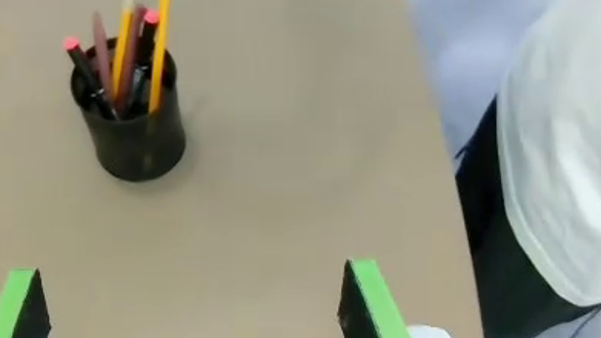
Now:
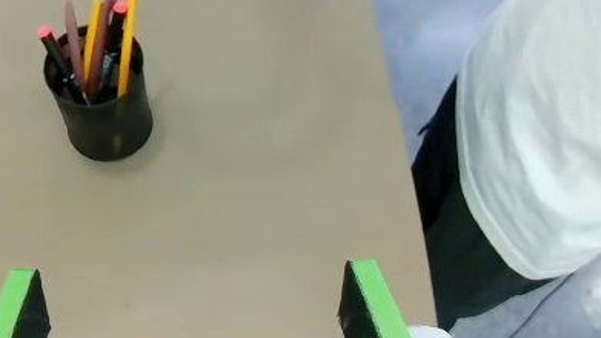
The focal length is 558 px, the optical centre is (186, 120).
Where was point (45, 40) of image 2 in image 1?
[72, 53]
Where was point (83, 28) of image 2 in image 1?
[112, 40]
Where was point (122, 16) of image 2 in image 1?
[153, 27]
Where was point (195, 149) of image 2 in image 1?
[230, 169]
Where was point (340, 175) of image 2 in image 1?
[382, 195]
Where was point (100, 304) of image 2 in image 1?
[130, 332]
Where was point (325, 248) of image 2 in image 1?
hidden
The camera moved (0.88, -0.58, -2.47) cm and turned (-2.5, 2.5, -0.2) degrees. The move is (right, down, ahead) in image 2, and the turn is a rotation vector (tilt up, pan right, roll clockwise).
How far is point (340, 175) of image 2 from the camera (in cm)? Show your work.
In image 1: (382, 195)
Lens distortion: too large to triangulate
Depth ≈ 49.7 cm
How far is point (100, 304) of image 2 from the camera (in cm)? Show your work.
In image 1: (130, 332)
Lens distortion: too large to triangulate
Depth ≈ 44.2 cm
